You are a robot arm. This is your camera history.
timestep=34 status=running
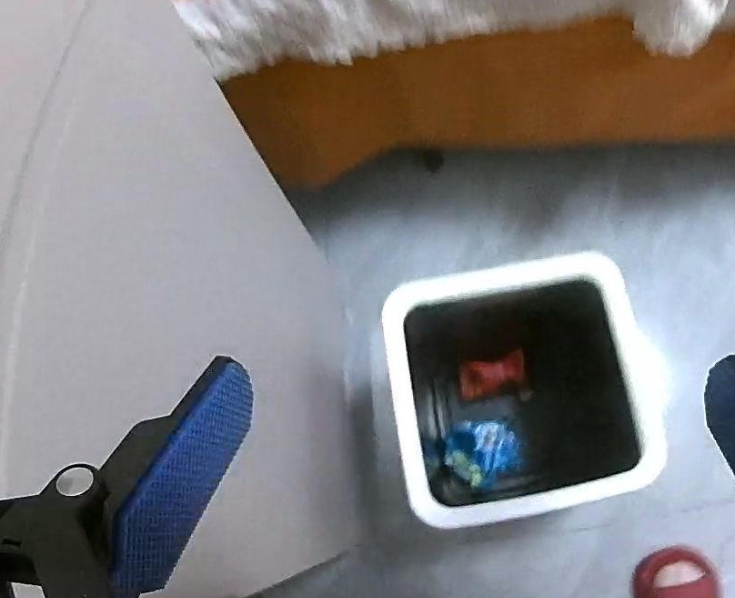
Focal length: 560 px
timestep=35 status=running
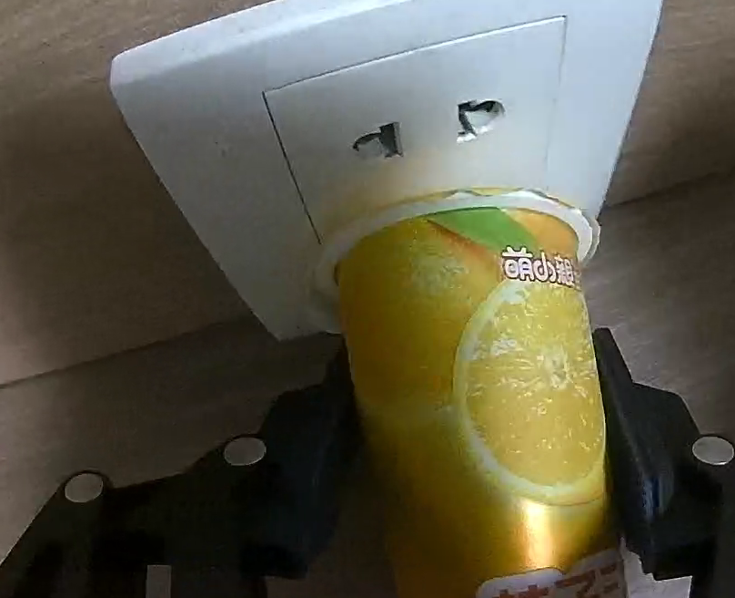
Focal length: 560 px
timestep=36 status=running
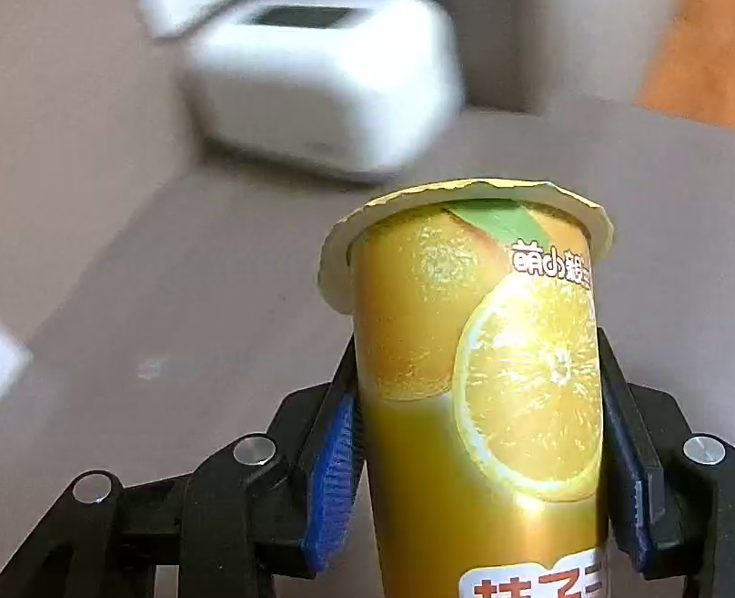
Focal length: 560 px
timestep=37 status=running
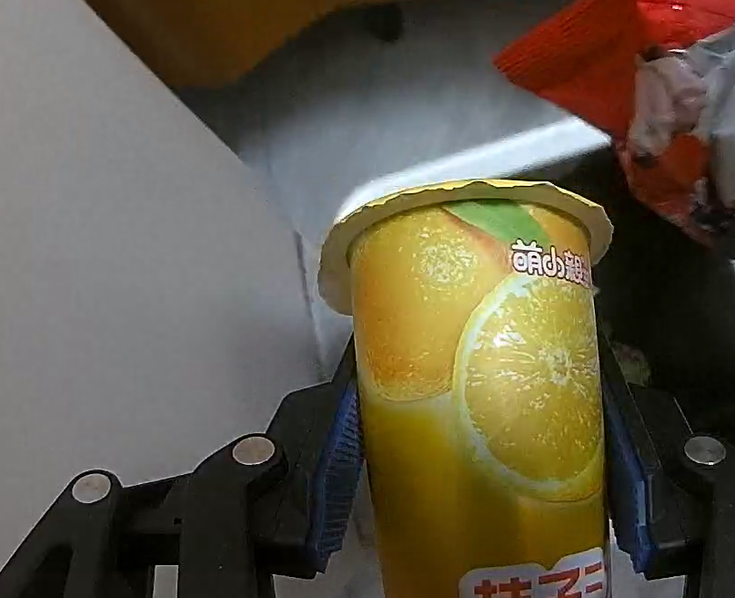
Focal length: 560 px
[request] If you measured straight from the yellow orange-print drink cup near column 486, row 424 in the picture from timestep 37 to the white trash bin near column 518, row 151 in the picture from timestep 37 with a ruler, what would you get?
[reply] 22.2cm
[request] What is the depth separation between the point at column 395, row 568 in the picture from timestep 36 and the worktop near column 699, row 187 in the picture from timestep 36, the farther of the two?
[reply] 20.9cm
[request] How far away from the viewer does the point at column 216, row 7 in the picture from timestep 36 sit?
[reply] 37.4cm
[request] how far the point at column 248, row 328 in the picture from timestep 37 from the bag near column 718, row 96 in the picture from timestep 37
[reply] 33.1cm
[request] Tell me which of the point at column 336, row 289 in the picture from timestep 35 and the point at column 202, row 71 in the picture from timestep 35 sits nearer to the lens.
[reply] the point at column 202, row 71 in the picture from timestep 35
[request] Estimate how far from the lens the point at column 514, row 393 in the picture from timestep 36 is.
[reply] 7.8cm
